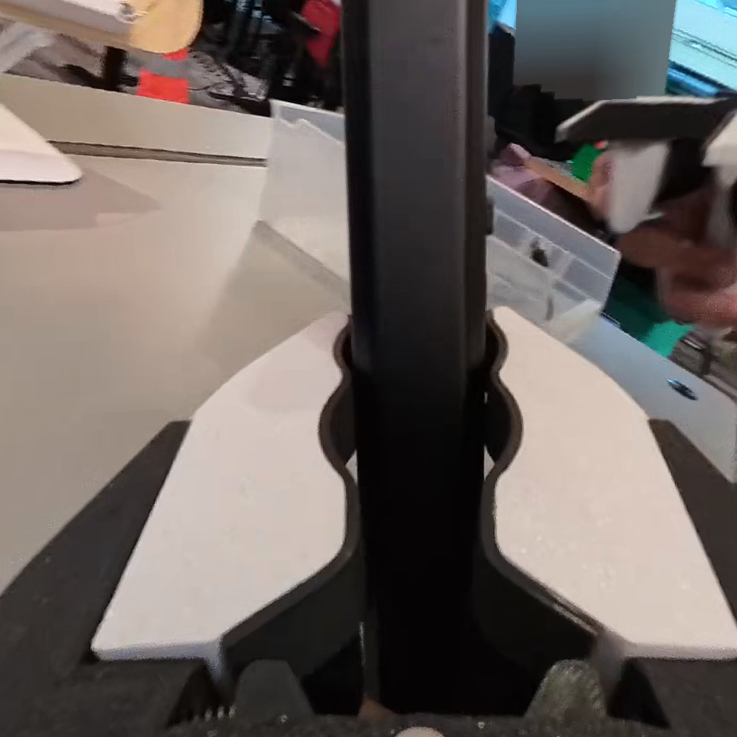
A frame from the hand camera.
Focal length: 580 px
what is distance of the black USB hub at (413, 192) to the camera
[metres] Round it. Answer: 0.10 metres
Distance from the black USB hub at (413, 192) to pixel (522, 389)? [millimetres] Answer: 38 millimetres
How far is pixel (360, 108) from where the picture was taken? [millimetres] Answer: 94 millimetres
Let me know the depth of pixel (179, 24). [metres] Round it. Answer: 0.44 metres
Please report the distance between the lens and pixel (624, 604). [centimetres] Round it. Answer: 6 centimetres
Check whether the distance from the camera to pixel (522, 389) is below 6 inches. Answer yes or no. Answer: yes
